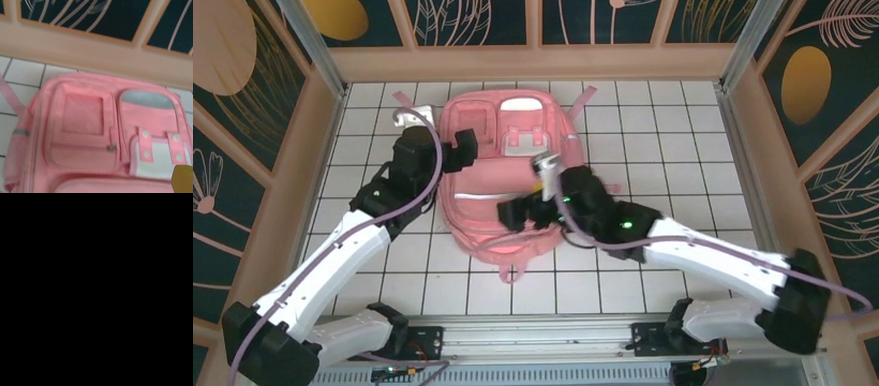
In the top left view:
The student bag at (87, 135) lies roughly 19 cm from the fingertips.
